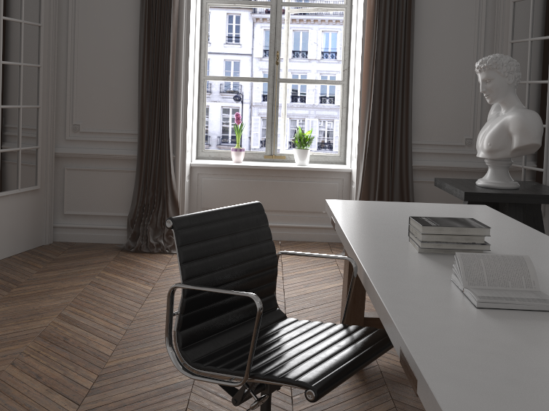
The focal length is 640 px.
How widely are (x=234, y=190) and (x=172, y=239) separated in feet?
2.73

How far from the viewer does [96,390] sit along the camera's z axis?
293 centimetres

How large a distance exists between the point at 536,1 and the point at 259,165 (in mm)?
2686

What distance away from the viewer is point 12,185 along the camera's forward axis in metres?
5.02

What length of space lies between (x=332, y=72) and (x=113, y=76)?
4.17 meters

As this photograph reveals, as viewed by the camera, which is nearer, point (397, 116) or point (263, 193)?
point (397, 116)

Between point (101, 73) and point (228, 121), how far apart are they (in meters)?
3.66

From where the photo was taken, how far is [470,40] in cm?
541

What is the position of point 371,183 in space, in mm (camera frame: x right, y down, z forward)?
(822, -187, 5470)

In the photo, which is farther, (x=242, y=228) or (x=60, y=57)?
(x=60, y=57)

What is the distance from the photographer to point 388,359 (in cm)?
339

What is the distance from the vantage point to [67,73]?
213 inches

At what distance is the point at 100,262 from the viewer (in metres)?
5.03

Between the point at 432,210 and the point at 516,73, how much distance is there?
1536 mm

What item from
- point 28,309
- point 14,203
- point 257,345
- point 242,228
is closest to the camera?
point 257,345

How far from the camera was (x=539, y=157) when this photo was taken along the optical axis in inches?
193

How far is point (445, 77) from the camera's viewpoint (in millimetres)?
5466

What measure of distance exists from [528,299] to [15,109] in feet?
13.9

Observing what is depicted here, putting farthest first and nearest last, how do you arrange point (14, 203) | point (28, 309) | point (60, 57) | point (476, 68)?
point (60, 57), point (14, 203), point (476, 68), point (28, 309)

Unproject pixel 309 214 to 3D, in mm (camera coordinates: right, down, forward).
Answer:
(326, 83, 6011)

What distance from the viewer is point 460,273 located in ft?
6.49

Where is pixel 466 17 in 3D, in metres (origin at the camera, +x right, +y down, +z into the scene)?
(1.65, -1.60, 5.38)

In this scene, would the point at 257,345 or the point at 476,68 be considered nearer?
the point at 257,345
